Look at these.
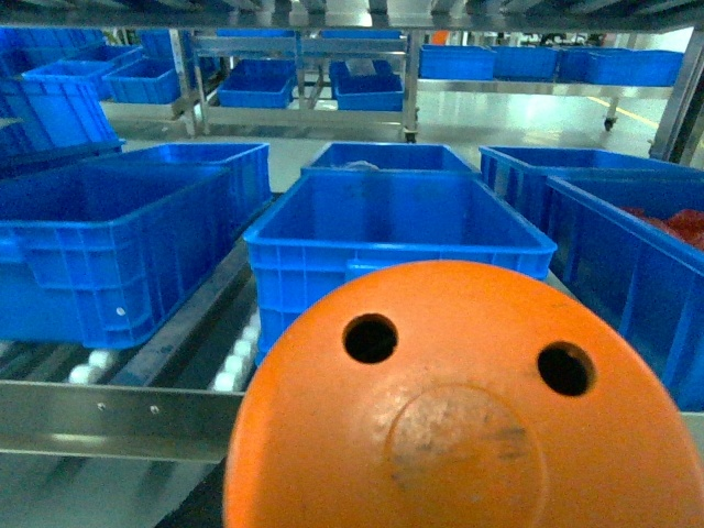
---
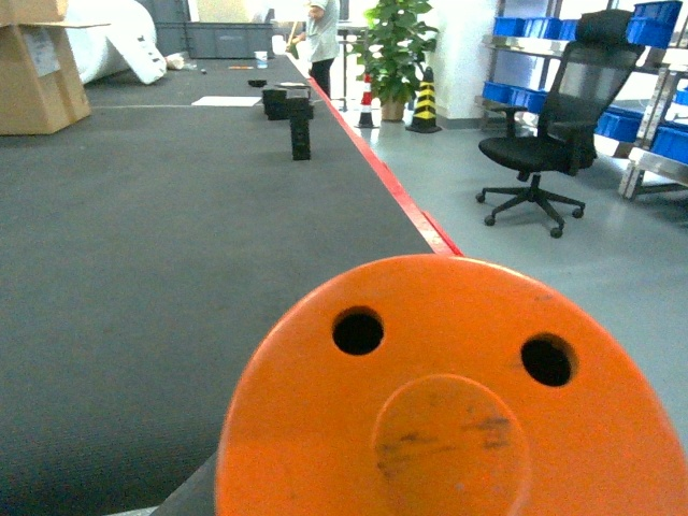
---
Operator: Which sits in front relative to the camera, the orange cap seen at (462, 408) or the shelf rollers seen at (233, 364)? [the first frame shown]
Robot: the orange cap
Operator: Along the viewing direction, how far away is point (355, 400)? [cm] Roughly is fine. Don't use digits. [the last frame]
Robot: seven centimetres
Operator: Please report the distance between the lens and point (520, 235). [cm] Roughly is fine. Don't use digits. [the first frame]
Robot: fifty-two centimetres
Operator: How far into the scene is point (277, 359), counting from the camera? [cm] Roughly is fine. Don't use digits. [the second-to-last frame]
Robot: eight centimetres
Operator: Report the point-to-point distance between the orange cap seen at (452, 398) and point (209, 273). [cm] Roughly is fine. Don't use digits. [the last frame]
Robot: fifty-two centimetres
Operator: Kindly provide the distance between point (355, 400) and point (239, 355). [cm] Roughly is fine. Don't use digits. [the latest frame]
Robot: thirty-seven centimetres
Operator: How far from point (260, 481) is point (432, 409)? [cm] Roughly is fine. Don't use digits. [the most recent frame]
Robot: three centimetres
